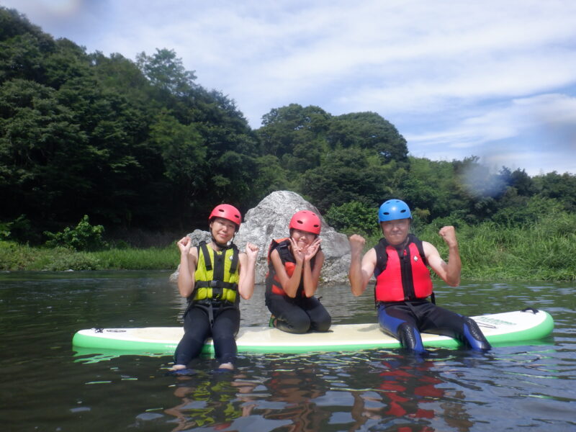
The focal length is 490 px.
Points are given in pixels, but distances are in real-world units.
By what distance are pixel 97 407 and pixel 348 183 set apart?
3012 cm

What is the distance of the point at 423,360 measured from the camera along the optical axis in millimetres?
3891

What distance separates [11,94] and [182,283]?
24.5 metres

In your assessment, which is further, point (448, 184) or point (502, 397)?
point (448, 184)

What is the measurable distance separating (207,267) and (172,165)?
27.2 m

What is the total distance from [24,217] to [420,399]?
26.7 metres

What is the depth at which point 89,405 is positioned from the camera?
293cm

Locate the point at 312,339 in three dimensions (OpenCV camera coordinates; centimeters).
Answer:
(22, 114, 455)

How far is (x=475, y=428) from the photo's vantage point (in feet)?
8.09

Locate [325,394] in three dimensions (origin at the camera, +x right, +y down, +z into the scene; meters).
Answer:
(0.23, 1.11, 3.06)

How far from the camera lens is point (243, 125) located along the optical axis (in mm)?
35219

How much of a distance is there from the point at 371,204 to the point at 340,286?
20163mm

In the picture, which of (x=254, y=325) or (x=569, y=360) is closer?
(x=569, y=360)

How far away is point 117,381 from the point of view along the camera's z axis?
11.4ft

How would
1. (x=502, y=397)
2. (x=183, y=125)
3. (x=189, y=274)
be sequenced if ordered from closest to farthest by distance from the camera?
(x=502, y=397) < (x=189, y=274) < (x=183, y=125)

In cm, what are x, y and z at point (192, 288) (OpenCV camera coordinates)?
(-87, 66, 446)

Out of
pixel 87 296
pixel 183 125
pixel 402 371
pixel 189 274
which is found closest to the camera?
pixel 402 371

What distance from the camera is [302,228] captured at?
4.72m

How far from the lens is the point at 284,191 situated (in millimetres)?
14430

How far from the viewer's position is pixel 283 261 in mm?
4949

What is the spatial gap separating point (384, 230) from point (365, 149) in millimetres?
47246

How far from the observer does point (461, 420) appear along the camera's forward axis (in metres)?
2.57
